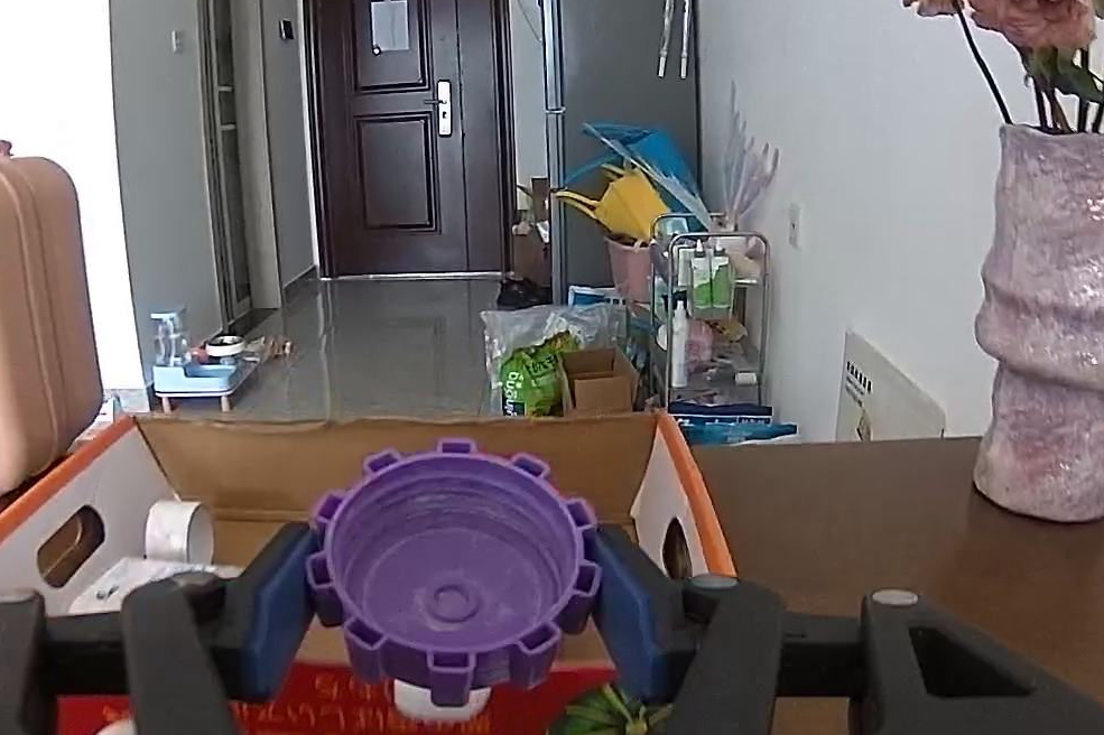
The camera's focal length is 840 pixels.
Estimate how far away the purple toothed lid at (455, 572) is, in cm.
13.5
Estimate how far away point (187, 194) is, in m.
3.294
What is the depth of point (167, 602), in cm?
9.2
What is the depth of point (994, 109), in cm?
83.8
